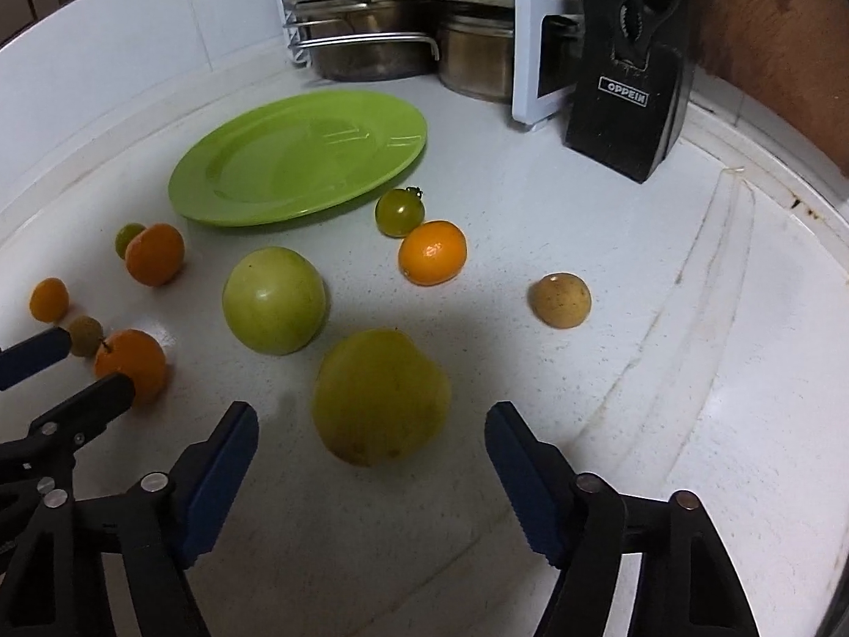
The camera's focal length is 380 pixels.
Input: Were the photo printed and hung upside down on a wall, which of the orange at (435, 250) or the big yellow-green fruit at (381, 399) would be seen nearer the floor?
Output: the orange
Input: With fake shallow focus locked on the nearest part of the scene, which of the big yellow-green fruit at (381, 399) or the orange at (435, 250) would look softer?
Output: the orange
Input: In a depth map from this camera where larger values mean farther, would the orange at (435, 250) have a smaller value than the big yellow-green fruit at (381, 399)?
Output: no
